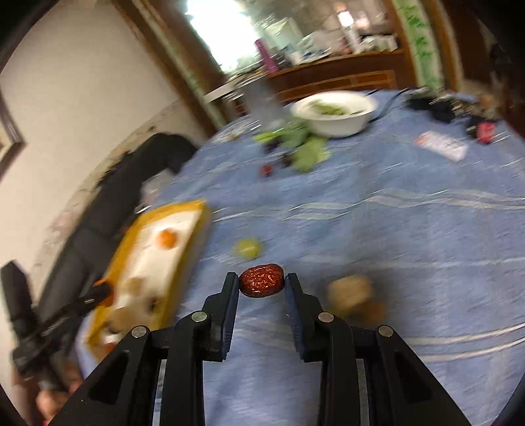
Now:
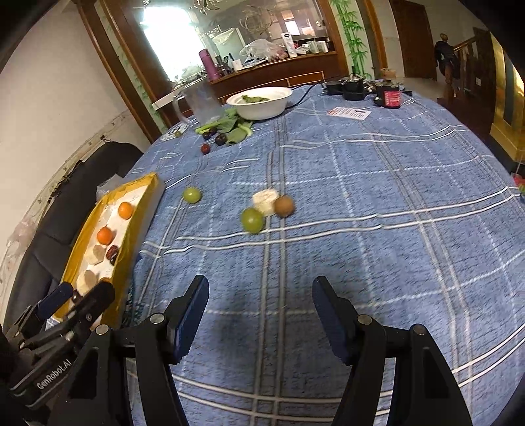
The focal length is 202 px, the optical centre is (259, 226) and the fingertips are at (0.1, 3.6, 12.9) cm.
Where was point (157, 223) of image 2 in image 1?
[204, 275]
